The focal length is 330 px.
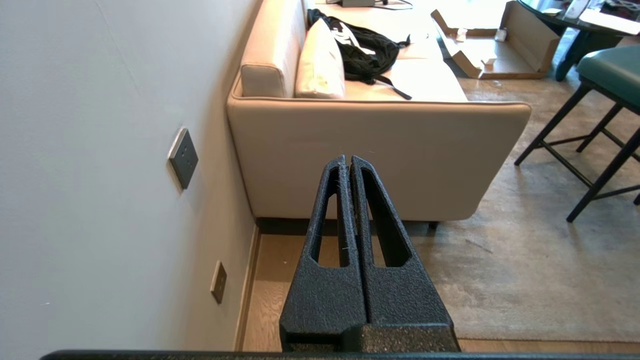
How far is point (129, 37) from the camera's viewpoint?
0.44m

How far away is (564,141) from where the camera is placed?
5.255 ft

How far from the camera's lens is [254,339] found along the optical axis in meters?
1.11

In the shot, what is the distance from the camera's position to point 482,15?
291.7 centimetres

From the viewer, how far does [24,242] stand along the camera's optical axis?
0.29 metres

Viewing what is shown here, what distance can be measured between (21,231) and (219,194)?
0.56 meters

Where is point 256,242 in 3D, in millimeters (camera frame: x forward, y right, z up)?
(1302, -245, -224)

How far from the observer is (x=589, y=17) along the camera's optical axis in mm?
1896

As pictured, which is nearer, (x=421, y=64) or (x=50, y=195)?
(x=50, y=195)

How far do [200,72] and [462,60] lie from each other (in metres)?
2.00

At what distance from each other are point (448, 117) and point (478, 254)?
697mm

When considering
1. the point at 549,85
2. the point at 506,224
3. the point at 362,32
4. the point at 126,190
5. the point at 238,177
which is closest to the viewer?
the point at 126,190

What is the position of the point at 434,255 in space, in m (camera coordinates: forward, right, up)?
(1.315, 0.466, -0.277)

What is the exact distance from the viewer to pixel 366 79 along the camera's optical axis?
1.39 meters

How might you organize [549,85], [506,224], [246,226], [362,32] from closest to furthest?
[246,226] < [506,224] < [362,32] < [549,85]

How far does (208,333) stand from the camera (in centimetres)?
78.9

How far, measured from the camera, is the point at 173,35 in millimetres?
565

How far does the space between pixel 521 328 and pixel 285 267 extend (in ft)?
2.84

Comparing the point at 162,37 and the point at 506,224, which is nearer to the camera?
the point at 162,37

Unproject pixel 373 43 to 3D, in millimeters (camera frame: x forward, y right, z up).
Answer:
(1523, 259, 666)

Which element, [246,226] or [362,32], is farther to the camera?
[362,32]

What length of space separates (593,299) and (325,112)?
121.5 centimetres

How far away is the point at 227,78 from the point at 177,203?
1.451ft
